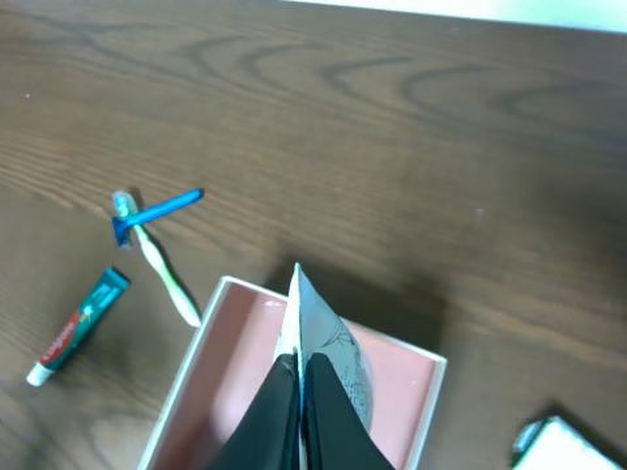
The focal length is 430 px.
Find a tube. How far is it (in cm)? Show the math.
Position in the image: (112, 282)
Endpoints: (36, 385), (119, 274)
Apparent size = √((119 - 36)² + (385 - 274)²) = 139 px
Real size ≈ 14.6 cm
Depth = focal length × real size / apparent size = 430 × 14.6 / 139 = 45.2 cm
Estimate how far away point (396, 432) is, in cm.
38.4
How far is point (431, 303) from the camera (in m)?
0.41
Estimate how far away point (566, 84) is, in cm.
44.7
